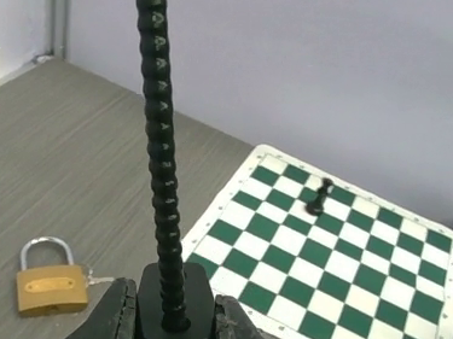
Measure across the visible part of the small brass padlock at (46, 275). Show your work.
True size ≈ 6.5 cm
Edges: (18, 278), (82, 272)
Size in pixels = sqrt((82 - 18)^2 + (278 - 272)^2) = 64 px
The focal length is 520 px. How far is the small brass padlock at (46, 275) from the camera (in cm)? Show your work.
Depth = focal length * true size / size in pixels = 520 * 6.5 / 64 = 52.8 cm
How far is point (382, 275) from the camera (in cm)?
66.6
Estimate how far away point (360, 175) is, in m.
0.824
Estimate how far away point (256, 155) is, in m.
0.802
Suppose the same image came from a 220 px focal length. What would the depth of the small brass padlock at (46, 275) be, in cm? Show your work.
Depth = focal length * true size / size in pixels = 220 * 6.5 / 64 = 22.3 cm
